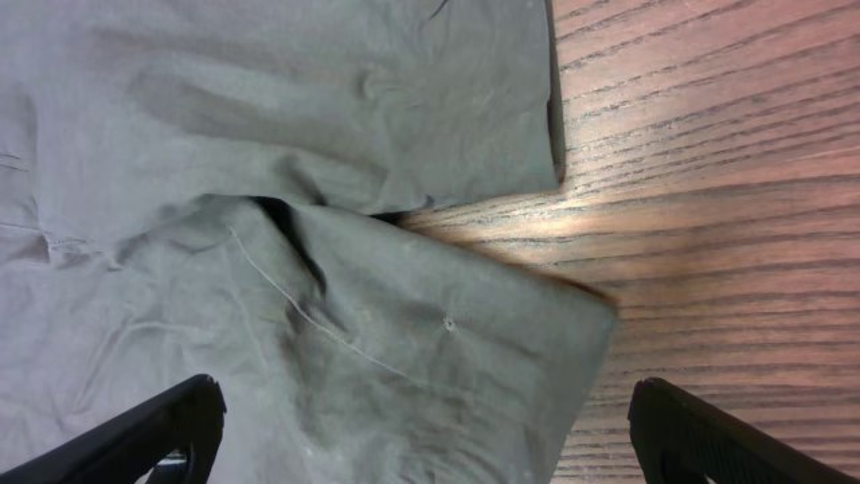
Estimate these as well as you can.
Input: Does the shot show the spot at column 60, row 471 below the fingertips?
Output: Yes.
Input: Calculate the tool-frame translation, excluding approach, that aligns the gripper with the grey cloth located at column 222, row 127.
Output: 3.8 inches left and 1.4 inches up.
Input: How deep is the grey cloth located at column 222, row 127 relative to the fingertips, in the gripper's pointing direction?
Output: 5.3 inches.
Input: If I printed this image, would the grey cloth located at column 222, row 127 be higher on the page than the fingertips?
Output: Yes.
